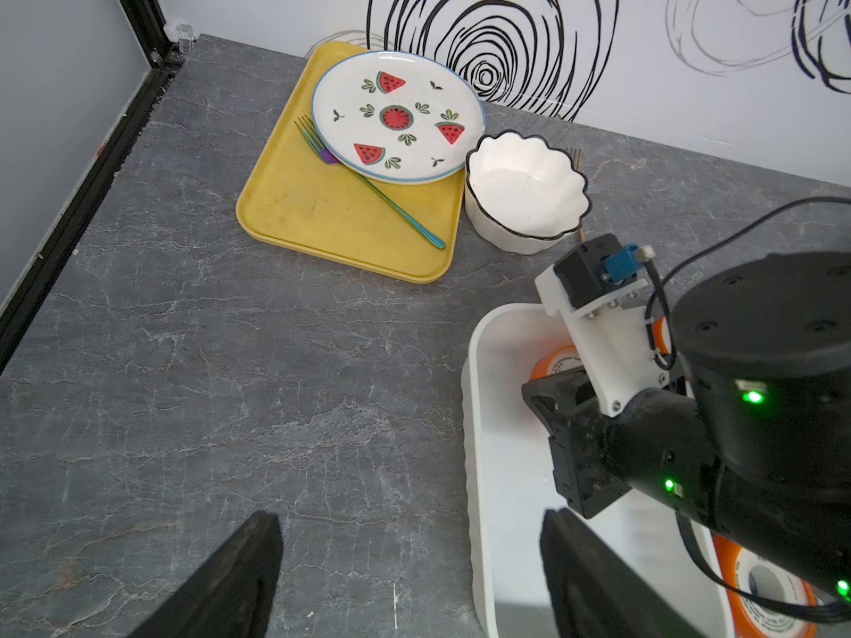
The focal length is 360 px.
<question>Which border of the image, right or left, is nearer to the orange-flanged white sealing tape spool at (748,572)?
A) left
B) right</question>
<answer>B)</answer>
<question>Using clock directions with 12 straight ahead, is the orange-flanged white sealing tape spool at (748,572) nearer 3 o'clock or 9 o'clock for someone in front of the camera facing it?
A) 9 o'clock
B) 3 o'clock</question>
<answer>A)</answer>
